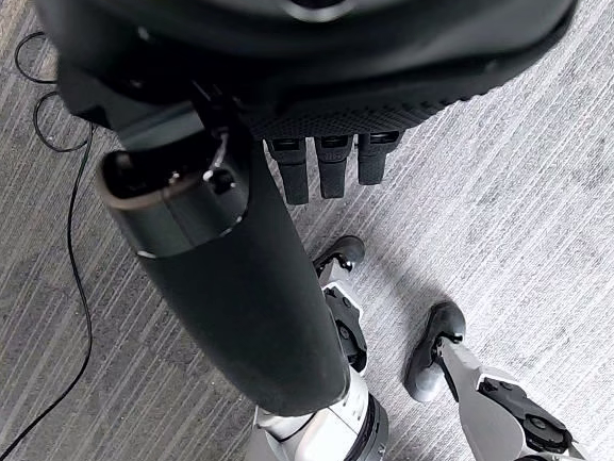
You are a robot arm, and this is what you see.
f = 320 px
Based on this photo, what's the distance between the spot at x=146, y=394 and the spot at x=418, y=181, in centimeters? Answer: 67.1 cm
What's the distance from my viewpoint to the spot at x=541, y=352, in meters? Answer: 0.625 m
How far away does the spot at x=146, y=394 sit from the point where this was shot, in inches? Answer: 25.1 in
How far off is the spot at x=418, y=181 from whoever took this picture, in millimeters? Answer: 569 mm
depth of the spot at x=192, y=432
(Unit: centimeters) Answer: 64.5 cm
